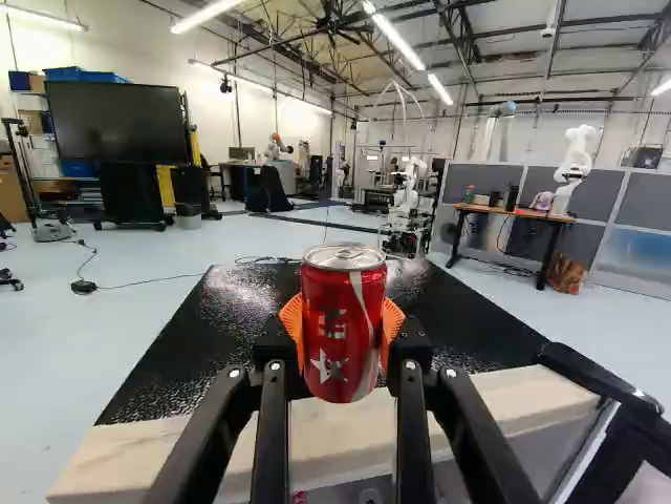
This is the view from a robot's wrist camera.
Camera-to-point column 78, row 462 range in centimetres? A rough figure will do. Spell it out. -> Seventeen centimetres.
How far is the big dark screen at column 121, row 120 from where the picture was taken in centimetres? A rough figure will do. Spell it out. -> Two hundred ninety centimetres.
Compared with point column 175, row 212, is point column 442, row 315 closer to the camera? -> Yes.
